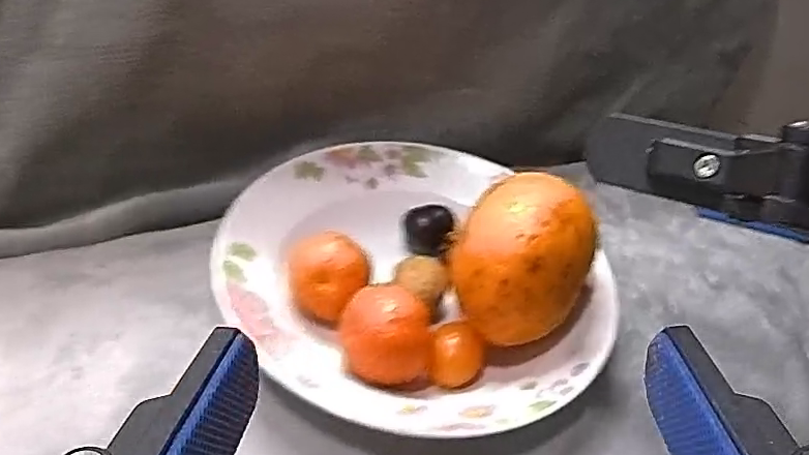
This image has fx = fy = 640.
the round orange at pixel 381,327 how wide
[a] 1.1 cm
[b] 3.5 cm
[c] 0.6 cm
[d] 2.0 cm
[b] 3.5 cm
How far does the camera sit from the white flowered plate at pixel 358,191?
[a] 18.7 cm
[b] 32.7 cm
[b] 32.7 cm
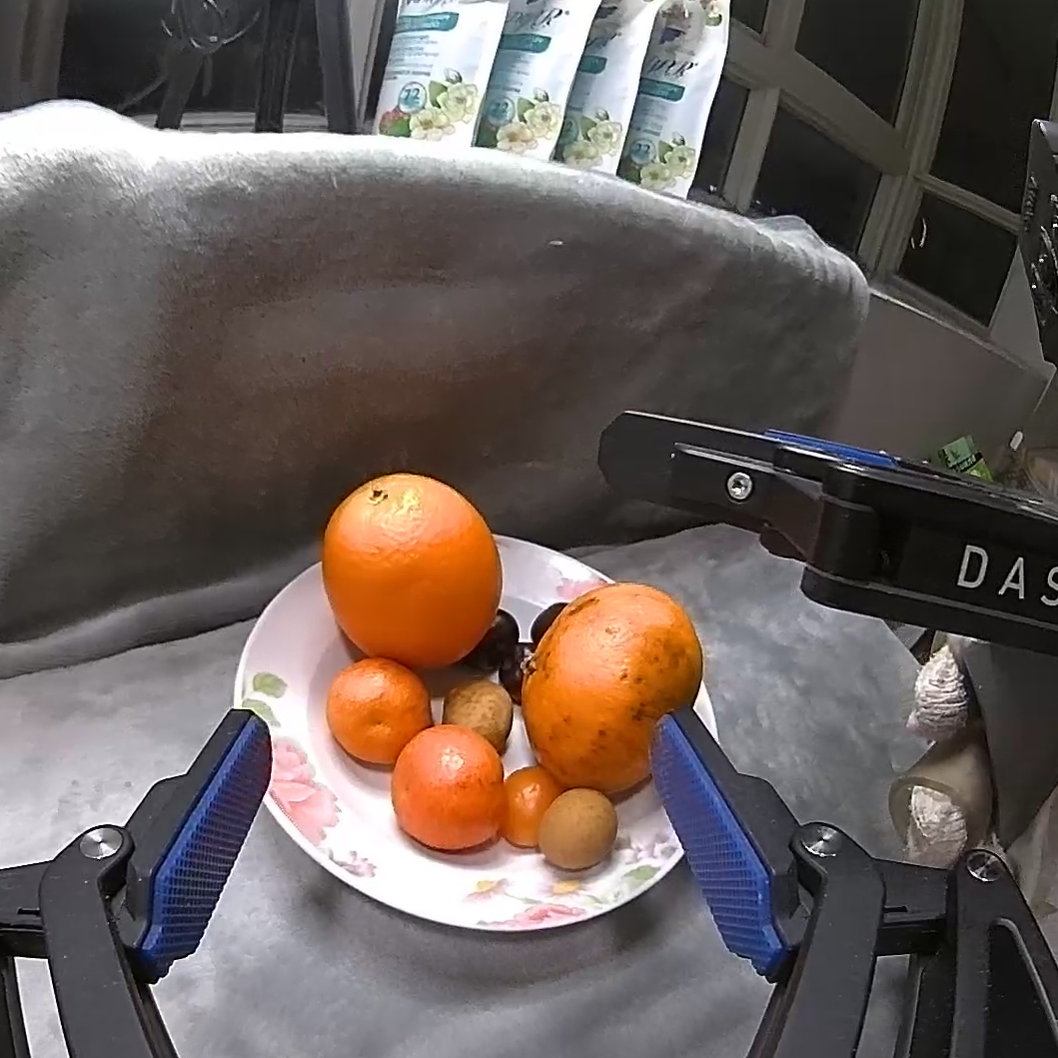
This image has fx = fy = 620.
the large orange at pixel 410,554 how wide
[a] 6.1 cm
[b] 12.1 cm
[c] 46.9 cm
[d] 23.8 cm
[a] 6.1 cm
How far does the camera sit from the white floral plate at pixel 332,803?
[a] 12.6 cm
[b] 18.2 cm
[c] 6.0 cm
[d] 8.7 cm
[b] 18.2 cm
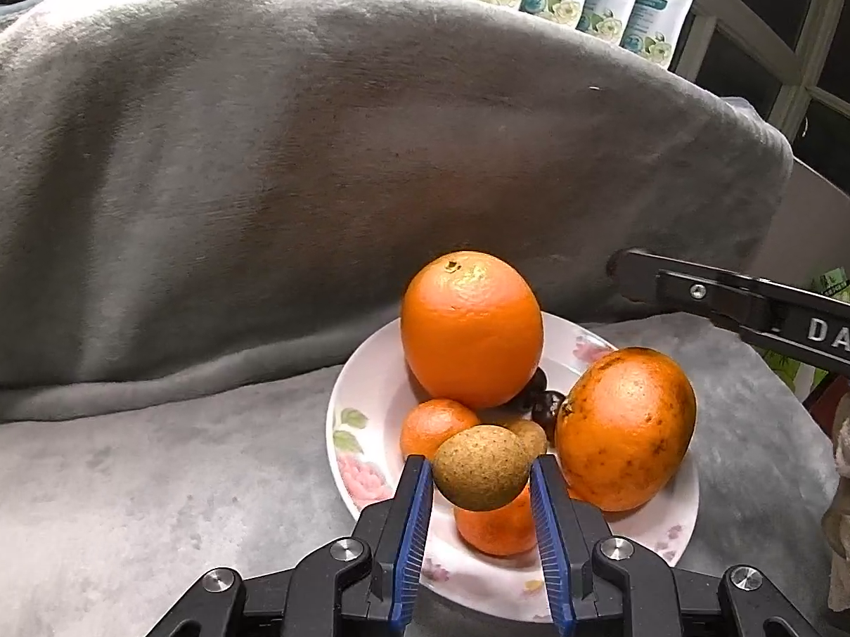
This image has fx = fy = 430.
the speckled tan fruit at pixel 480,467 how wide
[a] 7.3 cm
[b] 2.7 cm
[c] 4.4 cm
[b] 2.7 cm
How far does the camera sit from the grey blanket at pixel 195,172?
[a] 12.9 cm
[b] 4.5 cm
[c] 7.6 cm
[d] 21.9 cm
[a] 12.9 cm
